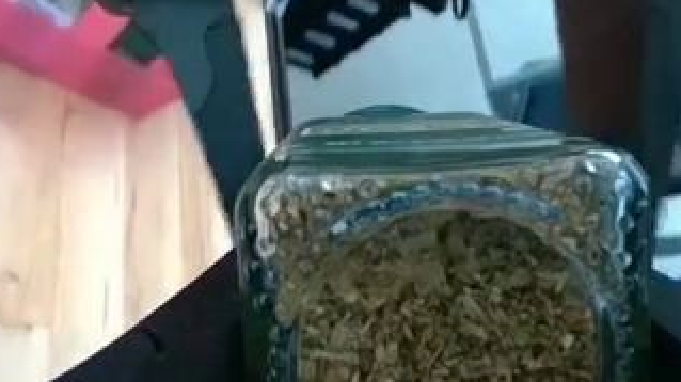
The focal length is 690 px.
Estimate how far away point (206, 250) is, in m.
0.517
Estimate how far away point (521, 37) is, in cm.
315.0
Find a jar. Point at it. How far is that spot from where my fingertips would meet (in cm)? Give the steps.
Where the fingertips would meet: at (414, 264), depth ≈ 11.0 cm
Jar: at (440, 231), depth ≈ 7.1 cm
Ahead = object depth − fingertip depth = 7.1 − 11.0 = -3.9 cm
Right of the fingertips ≈ -0.1 cm
Down from the fingertips ≈ -1.0 cm
Distance = √(ahead² + right² + down²) = √((-3.9)² + (-0.1)² + (-1.0)²) = 4.0 cm
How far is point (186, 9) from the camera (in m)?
0.122
